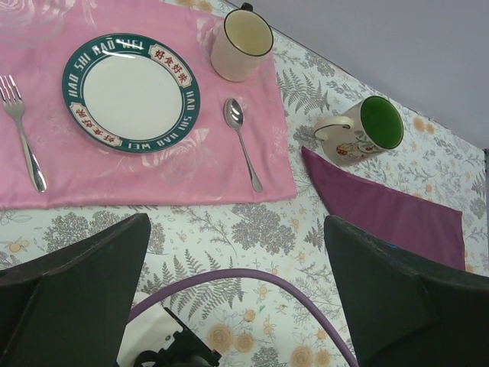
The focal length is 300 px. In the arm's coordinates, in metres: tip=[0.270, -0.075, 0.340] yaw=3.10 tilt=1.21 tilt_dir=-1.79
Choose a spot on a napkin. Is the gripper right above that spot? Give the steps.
Napkin: at (202, 170)
Where the gripper would land: (145, 257)
Error right in the picture ≈ 0.076 m
Error up in the picture ≈ 0.140 m
Picture right, in the arm's axes = (cos(yaw), sin(yaw)) = (cos(3.10), sin(3.10)) = (-0.999, 0.042)
Picture up, in the arm's axes = (-sin(yaw), cos(yaw)) = (-0.042, -0.999)
Move = error right × picture right + error up × picture up = 0.076 × (-0.999, 0.042) + 0.140 × (-0.042, -0.999) = (-0.082, -0.137) m
Goal = tip + move = (0.270, -0.075) + (-0.082, -0.137) = (0.188, -0.212) m
Length of the move = √((-0.082)² + (-0.137)²) = 0.160 m
Lined up (within 0.02 m)? 0.160 ≥ 0.02, so no
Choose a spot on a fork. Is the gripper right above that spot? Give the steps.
Fork: at (14, 106)
Where the gripper would land: (145, 257)
Error right in the picture ≈ -0.192 m
Error up in the picture ≈ 0.192 m
Picture right, in the arm's axes = (cos(yaw), sin(yaw)) = (cos(3.10), sin(3.10)) = (-0.999, 0.042)
Picture up, in the arm's axes = (-sin(yaw), cos(yaw)) = (-0.042, -0.999)
Move = error right × picture right + error up × picture up = -0.192 × (-0.999, 0.042) + 0.192 × (-0.042, -0.999) = (0.184, -0.200) m
Goal = tip + move = (0.270, -0.075) + (0.184, -0.200) = (0.454, -0.275) m
Length of the move = √(0.184² + (-0.200)²) = 0.272 m
Lined up (within 0.02 m)? 0.272 ≥ 0.02, so no
